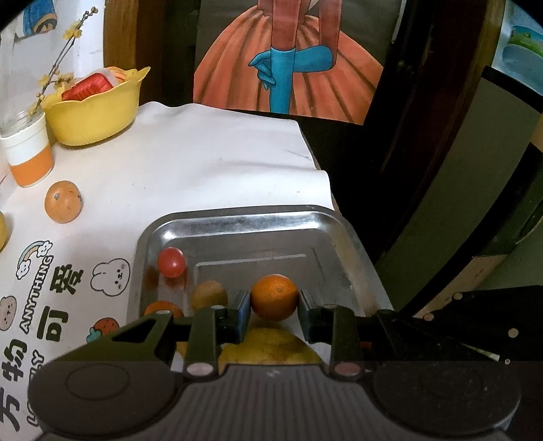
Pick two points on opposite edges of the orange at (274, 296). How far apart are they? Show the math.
True span ≈ 3.1 cm
Endpoints: (274, 273), (274, 321)
Span in pixels = 321 - 273 = 48 px
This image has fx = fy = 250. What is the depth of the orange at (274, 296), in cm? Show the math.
Distance = focal length * true span / span in pixels = 250 * 3.1 / 48 = 16.1 cm
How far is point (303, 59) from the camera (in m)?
0.62
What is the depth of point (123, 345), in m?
0.06
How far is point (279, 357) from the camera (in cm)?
11.7
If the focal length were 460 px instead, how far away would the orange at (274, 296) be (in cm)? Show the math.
Distance = focal length * true span / span in pixels = 460 * 3.1 / 48 = 29.7 cm
